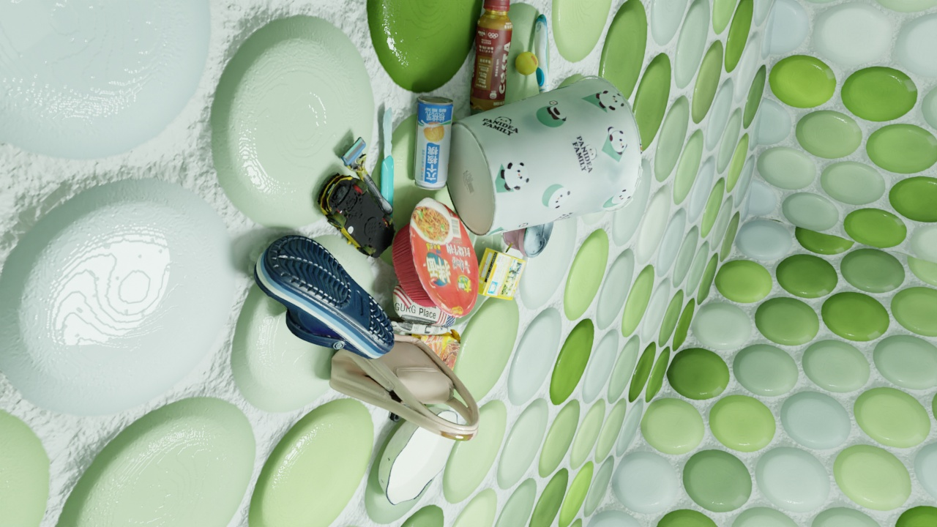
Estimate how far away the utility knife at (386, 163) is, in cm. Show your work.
Opposite edges: (389, 107), (389, 206)
Real size across the line of sight ~ 14.6 cm
Size in pixels = 206 - 107 = 99 px
Focal length ~ 670 px
Distance from the camera = focal length * real size / size in pixels = 670 * 14.6 / 99 = 98.8 cm
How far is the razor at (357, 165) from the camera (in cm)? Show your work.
Opposite edges: (358, 138), (389, 215)
Real size across the line of sight ~ 11.7 cm
Size in pixels = sqrt((389 - 358)**2 + (215 - 138)**2) = 83 px
Distance from the camera = focal length * real size / size in pixels = 670 * 11.7 / 83 = 94.4 cm
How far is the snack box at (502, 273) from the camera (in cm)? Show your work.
Opposite edges: (506, 252), (490, 297)
Real size across the line of sight ~ 9.2 cm
Size in pixels = sqrt((506 - 490)**2 + (297 - 252)**2) = 48 px
Distance from the camera = focal length * real size / size in pixels = 670 * 9.2 / 48 = 128.4 cm
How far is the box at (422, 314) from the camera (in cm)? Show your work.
Opposite edges: (392, 298), (450, 331)
Real size across the line of sight ~ 11.2 cm
Size in pixels = sqrt((450 - 392)**2 + (331 - 298)**2) = 67 px
Distance from the camera = focal length * real size / size in pixels = 670 * 11.2 / 67 = 112.0 cm
